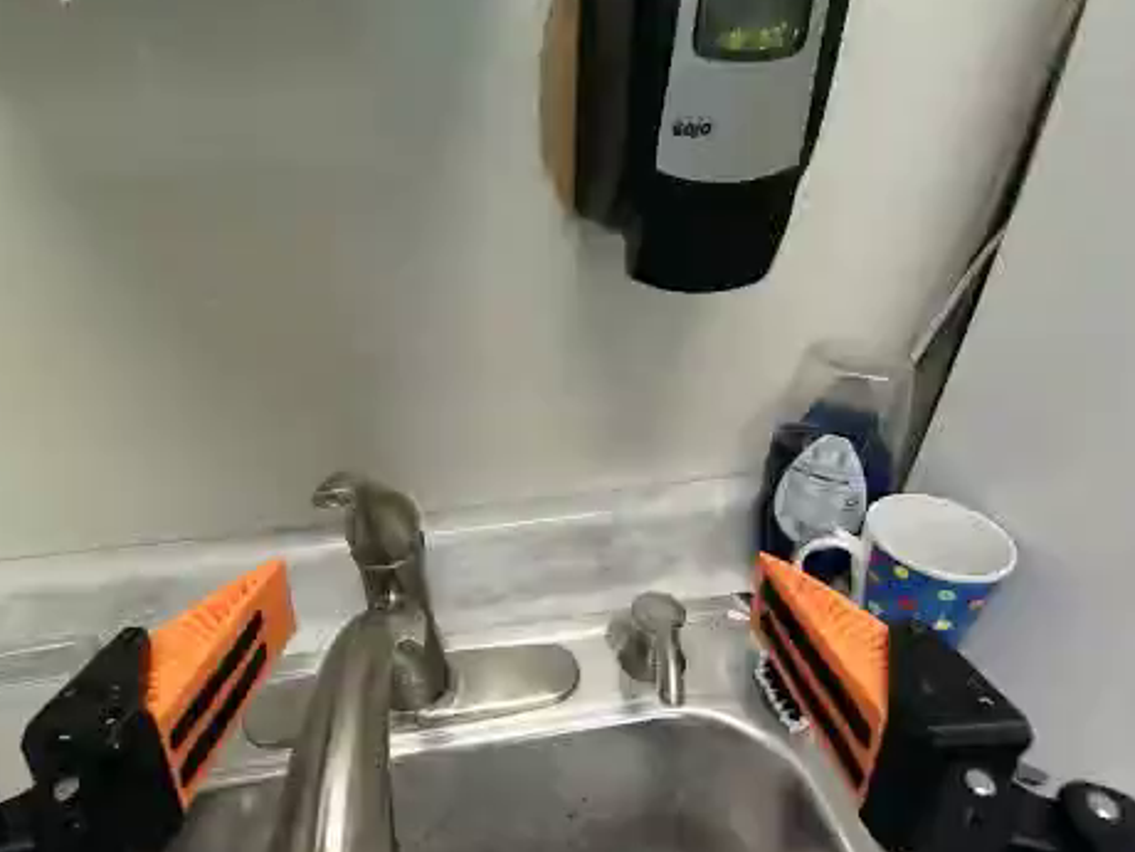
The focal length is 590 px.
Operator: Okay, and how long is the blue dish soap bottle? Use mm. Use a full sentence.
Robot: Along its longest axis, the blue dish soap bottle measures 149 mm.
